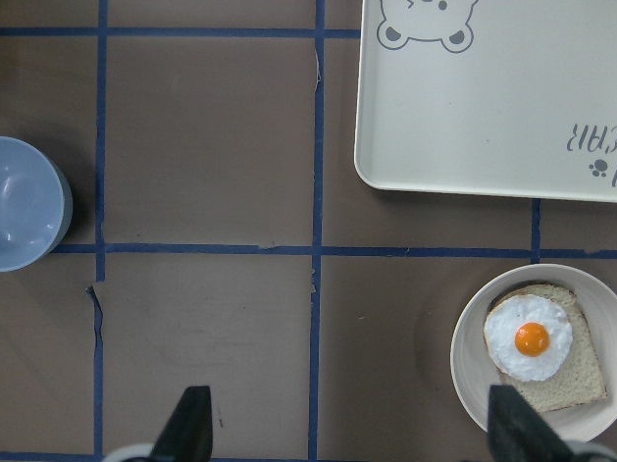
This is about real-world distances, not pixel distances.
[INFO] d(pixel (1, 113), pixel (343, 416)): 50.9 centimeters.
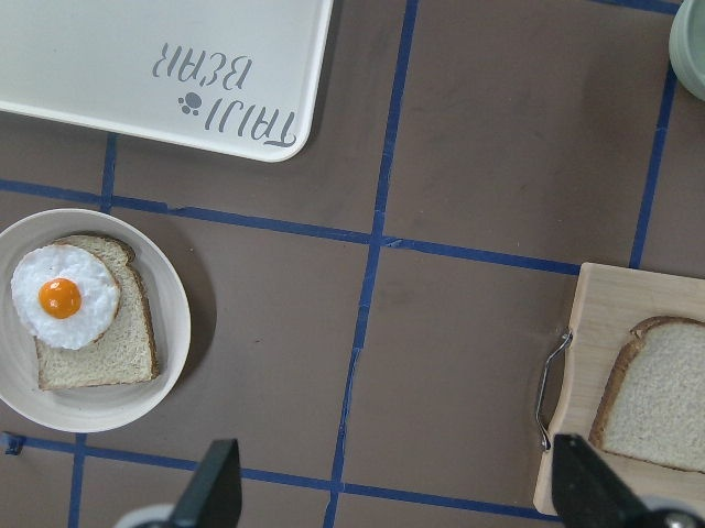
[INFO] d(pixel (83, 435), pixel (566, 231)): 48.9 centimeters.
